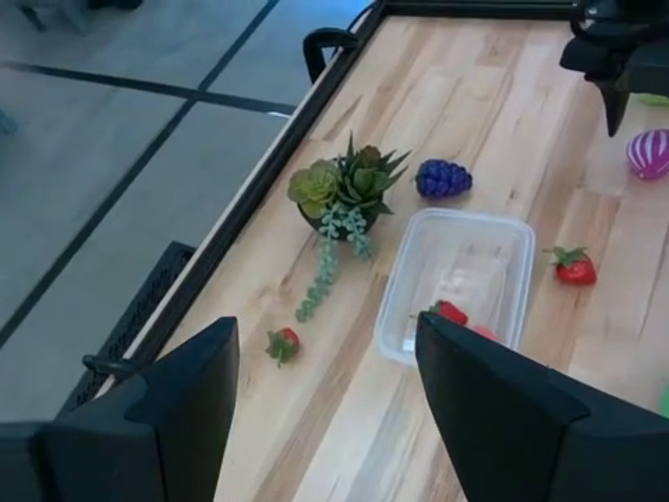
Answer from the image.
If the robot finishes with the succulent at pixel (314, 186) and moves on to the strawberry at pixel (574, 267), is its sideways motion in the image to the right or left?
right
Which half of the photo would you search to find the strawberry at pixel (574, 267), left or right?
right
